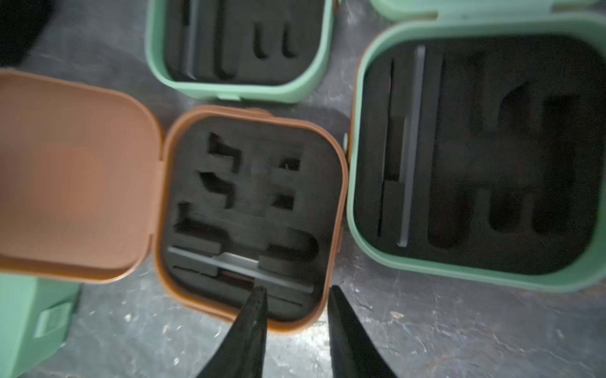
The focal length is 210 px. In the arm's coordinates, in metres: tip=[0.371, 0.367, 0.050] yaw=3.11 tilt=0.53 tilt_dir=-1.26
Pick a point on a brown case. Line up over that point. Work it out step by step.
Brown case: at (249, 209)
Spot straight below the gripper: (306, 286)
Offset right in the image ≈ -0.033 m
Offset up in the image ≈ 0.038 m
Image right, in the arm's axes = (cos(yaw), sin(yaw)) = (cos(3.11), sin(3.11)) = (-1.000, 0.032)
Image up, in the arm's axes = (-sin(yaw), cos(yaw)) = (-0.032, -1.000)
Move = offset right * image right + offset up * image up = -0.033 * (-1.000, 0.032) + 0.038 * (-0.032, -1.000) = (0.032, -0.039) m
Target = tip + move = (0.371, 0.367) + (0.032, -0.039) = (0.403, 0.328) m
Length of the move = sqrt(0.032^2 + (-0.039)^2) = 0.050 m
Lined up already (within 0.02 m)? 0.050 >= 0.02, so no
